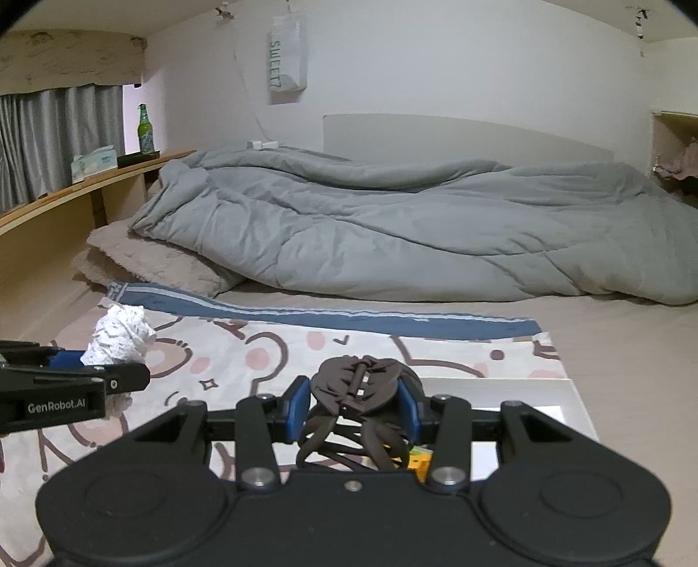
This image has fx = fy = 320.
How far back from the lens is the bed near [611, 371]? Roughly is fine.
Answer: 45 cm
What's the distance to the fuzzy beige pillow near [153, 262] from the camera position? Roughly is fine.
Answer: 65 cm
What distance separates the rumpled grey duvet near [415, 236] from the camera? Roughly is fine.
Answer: 71 cm
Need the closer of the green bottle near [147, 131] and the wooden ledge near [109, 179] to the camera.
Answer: the wooden ledge
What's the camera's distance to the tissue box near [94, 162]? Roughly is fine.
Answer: 74 cm
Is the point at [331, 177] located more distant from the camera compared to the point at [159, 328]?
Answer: yes
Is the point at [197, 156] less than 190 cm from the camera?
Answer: yes
